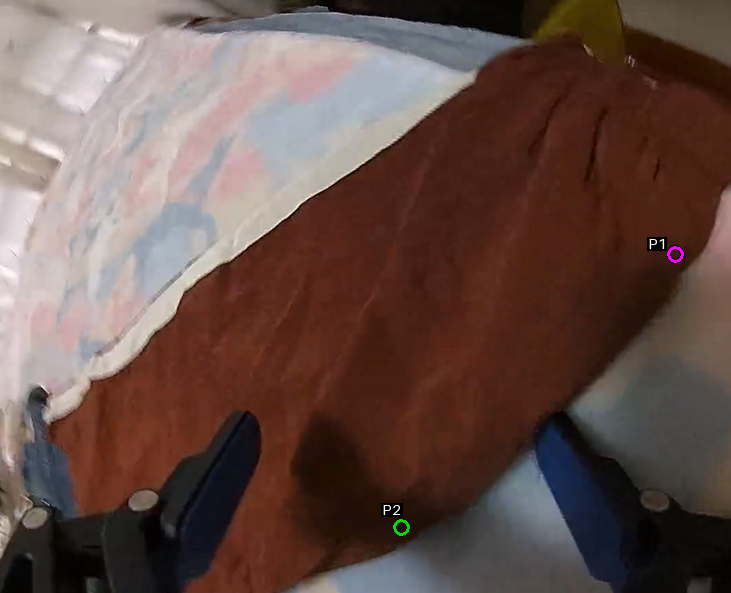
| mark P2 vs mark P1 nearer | mark P1 |
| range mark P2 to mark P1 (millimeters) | 111 |
